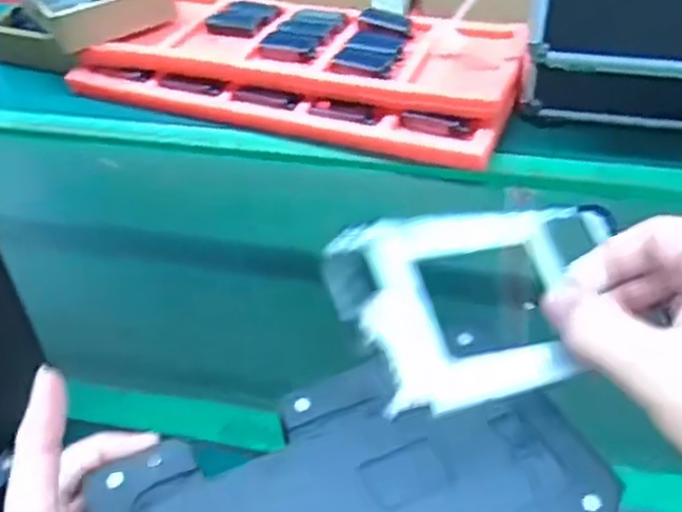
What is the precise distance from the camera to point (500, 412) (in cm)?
33.4

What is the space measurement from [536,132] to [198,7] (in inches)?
19.41

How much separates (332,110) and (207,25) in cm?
25.5

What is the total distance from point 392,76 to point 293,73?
129 millimetres

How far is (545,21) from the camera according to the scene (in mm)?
802

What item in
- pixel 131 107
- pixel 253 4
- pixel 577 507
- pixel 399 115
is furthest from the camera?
pixel 253 4

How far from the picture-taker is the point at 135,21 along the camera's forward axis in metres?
1.093

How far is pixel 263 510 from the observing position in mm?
299

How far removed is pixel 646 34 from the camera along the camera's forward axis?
2.703 ft

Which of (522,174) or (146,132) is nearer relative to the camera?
(522,174)

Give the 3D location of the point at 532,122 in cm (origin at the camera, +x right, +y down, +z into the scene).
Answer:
(22.2, -15.5, 89.4)

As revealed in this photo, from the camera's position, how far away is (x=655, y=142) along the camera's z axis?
85.8cm

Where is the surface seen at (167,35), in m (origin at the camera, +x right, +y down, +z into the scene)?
(-0.235, -0.299, 1.037)

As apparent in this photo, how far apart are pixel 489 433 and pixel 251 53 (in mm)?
740

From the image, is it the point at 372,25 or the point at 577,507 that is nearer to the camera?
the point at 577,507

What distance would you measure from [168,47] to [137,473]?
77.8 cm

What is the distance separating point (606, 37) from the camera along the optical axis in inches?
32.83

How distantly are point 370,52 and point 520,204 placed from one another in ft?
0.938

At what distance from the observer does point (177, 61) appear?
98.8cm

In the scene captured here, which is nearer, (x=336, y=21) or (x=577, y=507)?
(x=577, y=507)

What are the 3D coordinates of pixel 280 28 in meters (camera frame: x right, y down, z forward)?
(-0.078, -0.293, 0.992)

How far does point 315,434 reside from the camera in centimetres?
32.5

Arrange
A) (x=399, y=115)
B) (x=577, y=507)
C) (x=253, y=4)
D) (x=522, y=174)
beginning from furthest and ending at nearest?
(x=253, y=4), (x=399, y=115), (x=522, y=174), (x=577, y=507)
